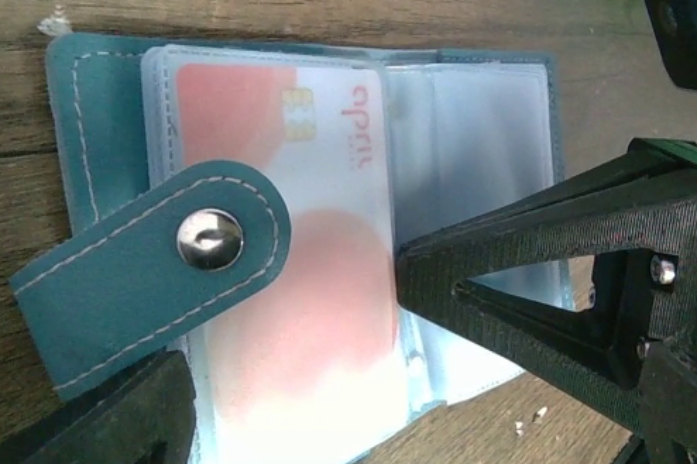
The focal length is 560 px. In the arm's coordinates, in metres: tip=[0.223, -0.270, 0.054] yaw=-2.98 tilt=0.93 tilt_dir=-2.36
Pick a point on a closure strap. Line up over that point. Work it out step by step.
Closure strap: pixel (126, 282)
Spot straight below the gripper: (297, 349)
Offset right in the image ≈ -0.040 m
Offset up in the image ≈ 0.020 m
Image right, in the arm's axes = (cos(yaw), sin(yaw)) = (cos(-2.98), sin(-2.98)) = (-0.987, -0.161)
Image up, in the arm's axes = (-sin(yaw), cos(yaw)) = (0.161, -0.987)
Move = offset right * image right + offset up * image up = -0.040 * (-0.987, -0.161) + 0.020 * (0.161, -0.987) = (0.043, -0.013) m
Goal = tip + move = (0.223, -0.270) + (0.043, -0.013) = (0.266, -0.283) m
Distance to move = sqrt(0.043^2 + (-0.013)^2) = 0.045 m
Already lined up (within 0.02 m)? 0.045 >= 0.02, so no
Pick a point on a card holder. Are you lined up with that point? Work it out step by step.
Card holder: pixel (98, 106)
Spot straight below the gripper: (297, 349)
Offset right in the image ≈ -0.039 m
Offset up in the image ≈ 0.049 m
Image right, in the arm's axes = (cos(yaw), sin(yaw)) = (cos(-2.98), sin(-2.98)) = (-0.987, -0.161)
Image up, in the arm's axes = (-sin(yaw), cos(yaw)) = (0.161, -0.987)
Move = offset right * image right + offset up * image up = -0.039 * (-0.987, -0.161) + 0.049 * (0.161, -0.987) = (0.046, -0.042) m
Goal = tip + move = (0.223, -0.270) + (0.046, -0.042) = (0.269, -0.312) m
Distance to move = sqrt(0.046^2 + (-0.042)^2) = 0.062 m
Lined up (within 0.02 m)? 0.062 >= 0.02, so no
